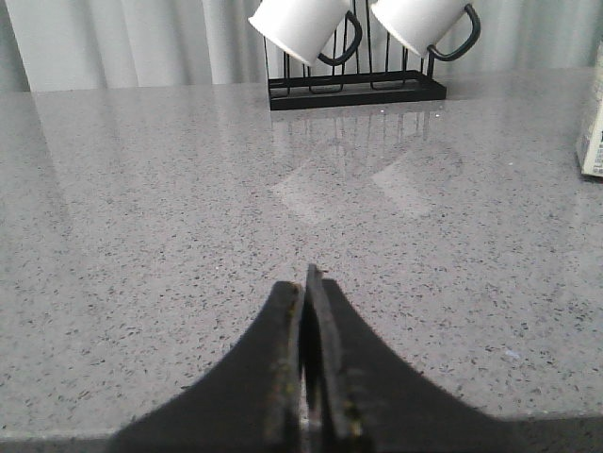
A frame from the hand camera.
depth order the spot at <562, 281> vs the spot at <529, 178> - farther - The spot at <529, 178>
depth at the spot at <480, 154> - 0.414 metres
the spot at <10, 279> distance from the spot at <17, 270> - 0.010 metres
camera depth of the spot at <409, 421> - 0.061 metres
